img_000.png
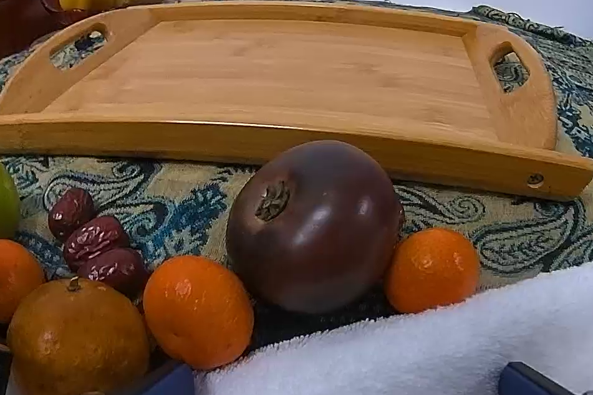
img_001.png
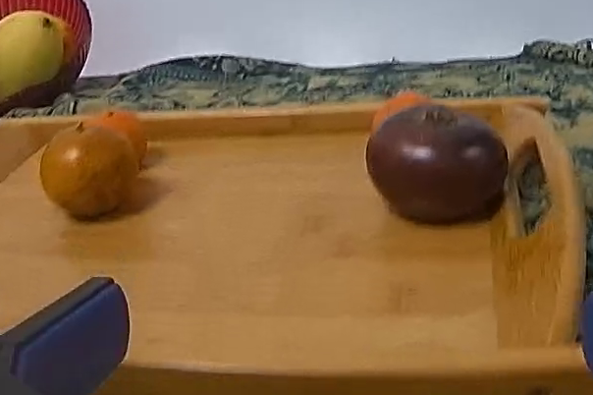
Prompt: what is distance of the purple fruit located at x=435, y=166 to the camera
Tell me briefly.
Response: Depth: 318 millimeters.

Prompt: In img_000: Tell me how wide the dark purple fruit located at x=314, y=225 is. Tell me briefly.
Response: 61 millimeters

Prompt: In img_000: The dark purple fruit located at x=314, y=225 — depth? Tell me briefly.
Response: Around 145 millimeters.

